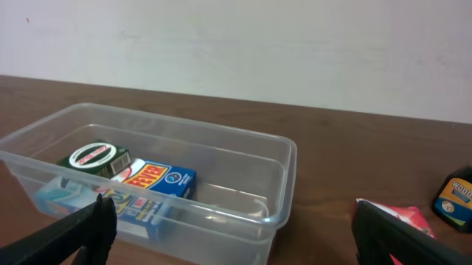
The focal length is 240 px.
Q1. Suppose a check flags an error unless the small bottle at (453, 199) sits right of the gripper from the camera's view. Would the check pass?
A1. Yes.

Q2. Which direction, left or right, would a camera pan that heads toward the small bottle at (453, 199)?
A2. Right.

